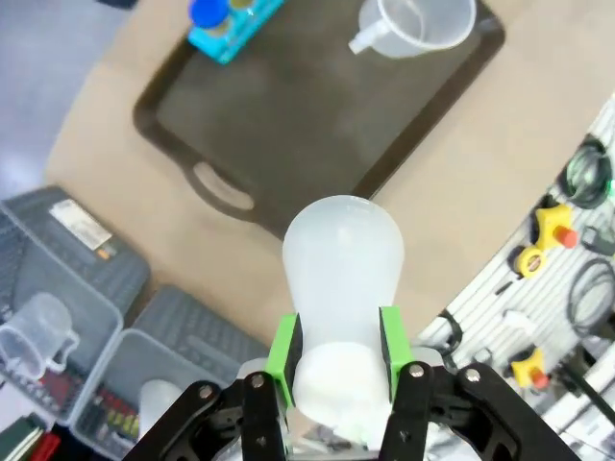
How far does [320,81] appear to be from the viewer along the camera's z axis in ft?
1.23

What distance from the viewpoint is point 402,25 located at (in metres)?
0.35

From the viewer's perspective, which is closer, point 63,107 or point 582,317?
point 582,317

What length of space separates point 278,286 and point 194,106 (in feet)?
0.84

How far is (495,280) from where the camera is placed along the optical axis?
64.6 cm

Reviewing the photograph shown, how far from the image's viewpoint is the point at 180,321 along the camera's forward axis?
40.2cm

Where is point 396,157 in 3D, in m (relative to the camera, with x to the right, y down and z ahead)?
(0.099, -0.092, 0.392)

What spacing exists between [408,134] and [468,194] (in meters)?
0.12

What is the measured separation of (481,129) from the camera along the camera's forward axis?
40.5 cm

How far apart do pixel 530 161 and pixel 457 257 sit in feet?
0.59

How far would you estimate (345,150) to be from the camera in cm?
40.4

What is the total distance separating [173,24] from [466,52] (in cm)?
36.0

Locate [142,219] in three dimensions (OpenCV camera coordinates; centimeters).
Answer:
(-22.3, -2.2, 42.5)

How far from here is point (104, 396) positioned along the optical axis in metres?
0.50

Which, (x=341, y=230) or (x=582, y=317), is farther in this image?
(x=582, y=317)

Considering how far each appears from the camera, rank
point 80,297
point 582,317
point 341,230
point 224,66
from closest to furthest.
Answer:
point 341,230, point 224,66, point 80,297, point 582,317

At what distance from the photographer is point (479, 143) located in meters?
0.41

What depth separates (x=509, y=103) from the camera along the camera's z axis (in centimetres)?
39.4

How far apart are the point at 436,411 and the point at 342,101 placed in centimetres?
35.7

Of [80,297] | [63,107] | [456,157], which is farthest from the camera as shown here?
[63,107]

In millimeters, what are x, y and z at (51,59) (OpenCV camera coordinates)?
(-1138, -776, 1078)

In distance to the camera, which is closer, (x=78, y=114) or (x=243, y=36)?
(x=243, y=36)

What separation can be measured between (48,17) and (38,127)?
520 millimetres
